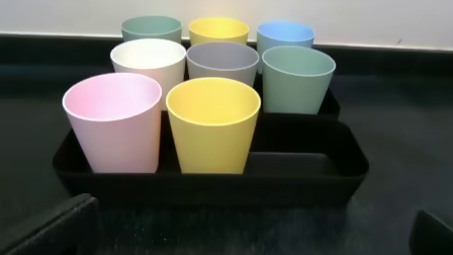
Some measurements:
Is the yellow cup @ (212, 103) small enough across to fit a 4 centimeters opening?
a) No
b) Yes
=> a)
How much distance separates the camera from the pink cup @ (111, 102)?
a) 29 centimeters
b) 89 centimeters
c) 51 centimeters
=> a)
